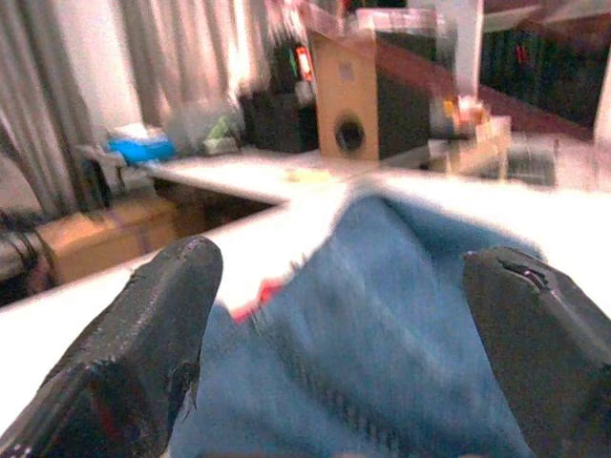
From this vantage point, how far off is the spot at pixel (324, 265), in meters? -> 0.227
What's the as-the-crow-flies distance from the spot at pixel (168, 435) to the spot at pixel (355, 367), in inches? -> 5.2
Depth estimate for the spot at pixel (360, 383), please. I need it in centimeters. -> 18.7
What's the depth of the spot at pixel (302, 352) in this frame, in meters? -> 0.206
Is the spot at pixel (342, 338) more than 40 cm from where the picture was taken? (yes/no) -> No
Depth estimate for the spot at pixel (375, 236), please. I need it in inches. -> 9.6
